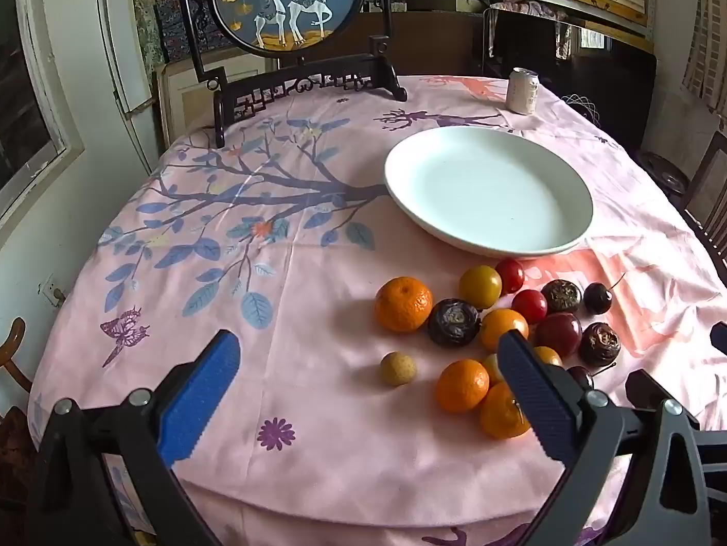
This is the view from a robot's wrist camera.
(1) Would a person carrying the orange seen at (402, 301) over to the drink can seen at (522, 89) have to move it toward the right or the left side of the photo?
Solution: right
(2) Which 3D move takes the orange seen at (402, 301) to the white plate seen at (488, 191), stated as camera left/right, up/down and forward/back distances? Give it in inches. Positive means right and down and forward.
Solution: [+4.7, -4.0, +5.1]
(3) Which way does the drink can seen at (522, 89) need to move relative to the camera to reach the orange seen at (402, 301), farther or closer?
Solution: closer
(4) Estimate the width of the orange seen at (402, 301): is it below 2.9 inches?
Solution: yes
(5) Tell me if the white plate seen at (488, 191) is up or down from the drink can seen at (522, 89) in this photo.
Solution: down
